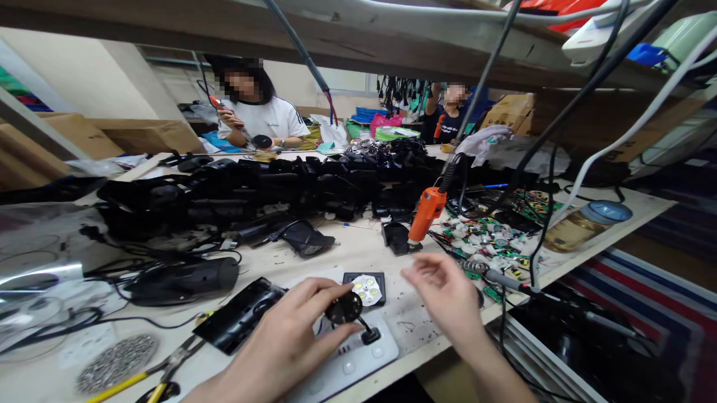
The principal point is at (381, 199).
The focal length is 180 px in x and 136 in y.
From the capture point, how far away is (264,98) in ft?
3.09

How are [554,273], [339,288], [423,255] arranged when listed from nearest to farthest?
[339,288] → [423,255] → [554,273]

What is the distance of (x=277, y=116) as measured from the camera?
1021 millimetres

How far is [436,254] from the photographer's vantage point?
249 mm

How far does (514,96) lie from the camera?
1.21 m

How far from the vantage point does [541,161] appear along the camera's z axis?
0.85m

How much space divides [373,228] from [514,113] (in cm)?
149.9

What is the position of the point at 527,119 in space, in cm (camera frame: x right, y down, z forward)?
(97.7, -71.1, 118.6)

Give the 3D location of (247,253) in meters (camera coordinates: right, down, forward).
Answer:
(-0.317, 0.168, 0.418)

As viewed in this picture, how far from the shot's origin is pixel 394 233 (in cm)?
47.1

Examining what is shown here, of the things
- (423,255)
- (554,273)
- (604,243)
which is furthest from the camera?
(604,243)

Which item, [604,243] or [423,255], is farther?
[604,243]

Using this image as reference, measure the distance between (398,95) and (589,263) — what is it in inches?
61.05

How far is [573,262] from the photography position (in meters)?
0.47

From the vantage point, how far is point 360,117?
2.63m

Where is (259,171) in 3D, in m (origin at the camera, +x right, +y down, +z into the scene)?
(-0.443, -0.137, 0.645)

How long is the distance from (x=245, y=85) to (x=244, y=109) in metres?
0.15

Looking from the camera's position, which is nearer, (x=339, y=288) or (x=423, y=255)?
(x=339, y=288)

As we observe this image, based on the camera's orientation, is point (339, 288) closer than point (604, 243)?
Yes

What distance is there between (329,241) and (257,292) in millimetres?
171

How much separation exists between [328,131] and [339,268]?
2.83 m

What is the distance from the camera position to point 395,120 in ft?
7.33

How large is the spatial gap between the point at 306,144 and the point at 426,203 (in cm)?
179.0
